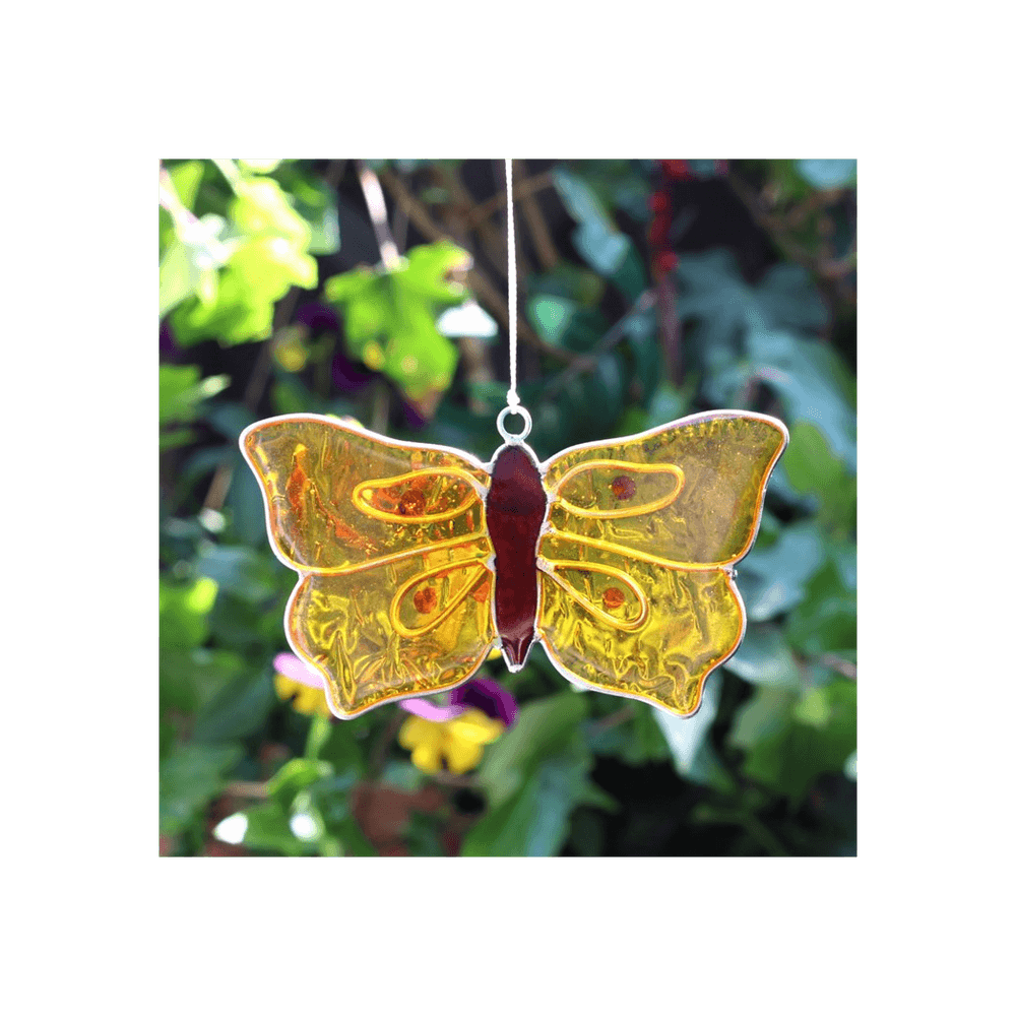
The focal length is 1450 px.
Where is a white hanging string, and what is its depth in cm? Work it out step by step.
Pixel: (511, 293)
Endpoints: (509, 159), (513, 406)
Apparent span = √((513 - 509)² + (406 - 159)²) = 247 px
True span ≈ 5.7 cm
Depth = focal length · true span / apparent span = 1450 · 5.7 / 247 = 33.5 cm
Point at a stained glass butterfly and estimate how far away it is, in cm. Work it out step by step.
Pixel: (512, 553)
Endpoints: (276, 553), (748, 549)
Apparent span = √((748 - 276)² + (553 - 549)²) = 472 px
True span ≈ 10.7 cm
Depth = focal length · true span / apparent span = 1450 · 10.7 / 472 = 32.9 cm
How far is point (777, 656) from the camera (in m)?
0.426
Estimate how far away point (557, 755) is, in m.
0.448
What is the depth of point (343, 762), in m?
0.455
